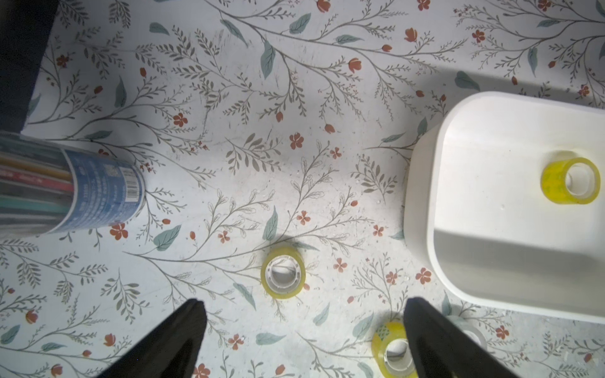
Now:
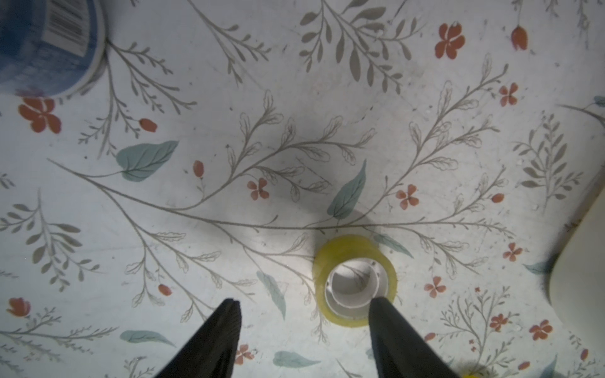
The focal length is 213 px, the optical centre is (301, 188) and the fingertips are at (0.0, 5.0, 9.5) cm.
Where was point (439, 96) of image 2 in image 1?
[301, 165]
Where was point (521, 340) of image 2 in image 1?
[413, 286]
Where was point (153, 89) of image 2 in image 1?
[166, 204]
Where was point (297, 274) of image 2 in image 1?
[255, 279]
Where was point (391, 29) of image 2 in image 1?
[267, 145]
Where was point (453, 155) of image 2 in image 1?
[319, 189]
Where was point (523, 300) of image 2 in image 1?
[400, 258]
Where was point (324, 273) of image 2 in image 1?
[263, 270]
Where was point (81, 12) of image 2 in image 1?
[136, 185]
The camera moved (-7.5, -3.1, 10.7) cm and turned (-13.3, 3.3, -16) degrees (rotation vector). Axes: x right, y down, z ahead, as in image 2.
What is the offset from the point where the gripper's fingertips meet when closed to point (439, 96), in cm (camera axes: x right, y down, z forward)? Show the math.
Match in image 1: (301, 165)
Lens distortion: small
Corrected for the turn = (301, 165) rotated by (13.3, -3.3, 16) degrees = (302, 113)
Shift in x = 302 − 439 = -137 px
Pixels from centre = 302 − 301 = 1 px
Depth = (focal length × move right − pixels from centre × move ahead) / shift = (213 × (-7.5) − 1 × 10.7) / (-137) = (-1597.5 − 10.7) / (-137) = -1608.2 / (-137) = 11.7 cm
Right of the camera ≈ 7.6 cm
Down from the camera ≈ -4.8 cm
From the fingertips = (right, down, depth) − fingertips = (7.6, -4.8, 11.7) − (0.0, 5.0, 9.5) = (7.6, -9.8, 2.2) cm
Between the fingers? no
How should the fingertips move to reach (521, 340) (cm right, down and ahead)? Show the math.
Match in image 1: (413, 286)
Lens distortion: small
Corrected for the turn = (413, 286) rotated by (13.3, -3.3, 16) degrees = (368, 252)
Shift in x = 368 − 521 = -153 px
Pixels from centre = 368 − 301 = 67 px
Depth = (focal length × move right − pixels from centre × move ahead) / shift = (213 × (-7.5) − 67 × 10.7) / (-153) = (-1597.5 − 716.9) / (-153) = -2314.4 / (-153) = 15.1 cm
Right of the camera ≈ 15.7 cm
Down from the camera ≈ 10.1 cm
From the fingertips = (right, down, depth) − fingertips = (15.7, 10.1, 15.1) − (0.0, 5.0, 9.5) = (15.7, 5.1, 5.6) cm
Between the fingers? no
